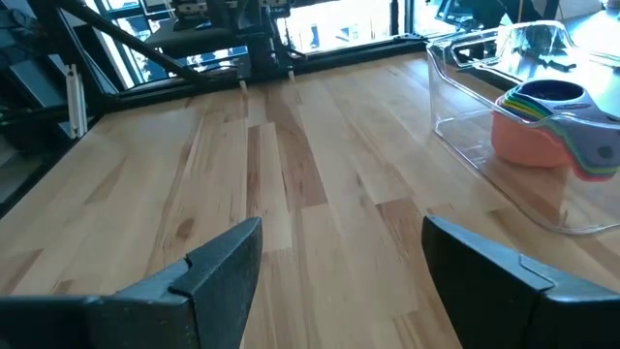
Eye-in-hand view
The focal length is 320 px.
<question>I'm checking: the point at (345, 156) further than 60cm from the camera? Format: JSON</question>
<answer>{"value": false}</answer>
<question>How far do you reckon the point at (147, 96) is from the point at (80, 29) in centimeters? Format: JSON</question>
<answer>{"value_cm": 17.0}</answer>
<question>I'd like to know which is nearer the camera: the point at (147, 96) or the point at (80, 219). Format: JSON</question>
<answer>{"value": "point at (80, 219)"}</answer>
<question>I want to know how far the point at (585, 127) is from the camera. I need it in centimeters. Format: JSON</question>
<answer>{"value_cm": 22.9}</answer>
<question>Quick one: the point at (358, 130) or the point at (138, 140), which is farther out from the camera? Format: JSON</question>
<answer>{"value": "point at (138, 140)"}</answer>
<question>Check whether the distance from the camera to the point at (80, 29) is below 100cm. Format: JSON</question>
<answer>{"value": true}</answer>
